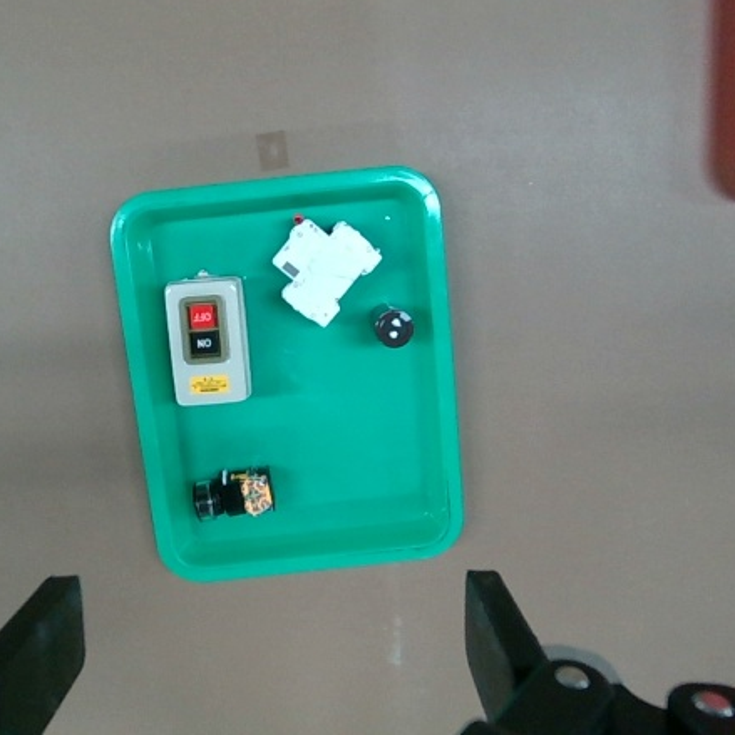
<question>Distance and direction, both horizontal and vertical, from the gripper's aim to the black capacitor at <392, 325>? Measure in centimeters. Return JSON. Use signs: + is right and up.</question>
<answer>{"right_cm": 6.7, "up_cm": 4.4}</answer>
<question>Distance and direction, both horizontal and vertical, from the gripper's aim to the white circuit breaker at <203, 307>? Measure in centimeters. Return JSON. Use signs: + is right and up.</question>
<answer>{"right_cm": -7.9, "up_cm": 5.8}</answer>
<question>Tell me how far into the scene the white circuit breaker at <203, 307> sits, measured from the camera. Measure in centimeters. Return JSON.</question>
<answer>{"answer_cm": 49.9}</answer>
